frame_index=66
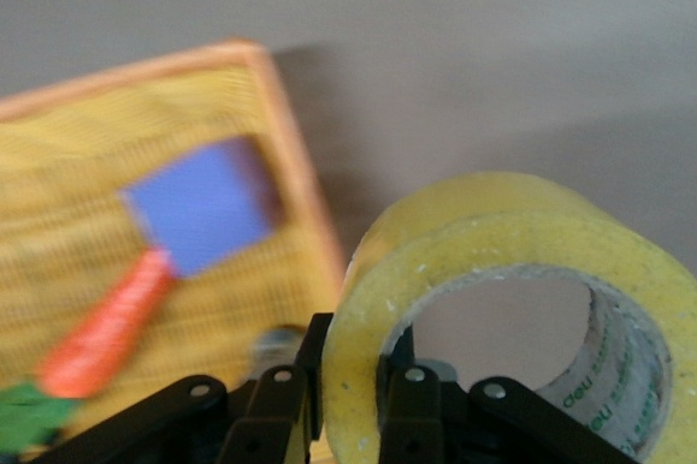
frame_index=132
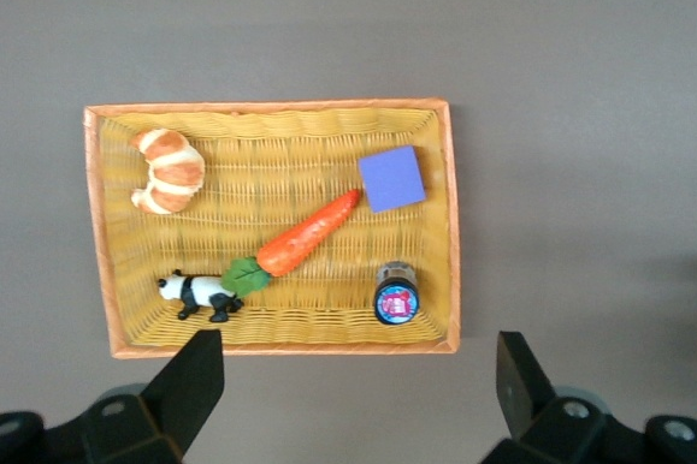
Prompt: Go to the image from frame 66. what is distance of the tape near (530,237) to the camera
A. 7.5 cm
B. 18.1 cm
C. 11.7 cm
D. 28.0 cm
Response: C

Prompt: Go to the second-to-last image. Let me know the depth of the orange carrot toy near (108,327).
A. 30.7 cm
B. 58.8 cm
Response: A

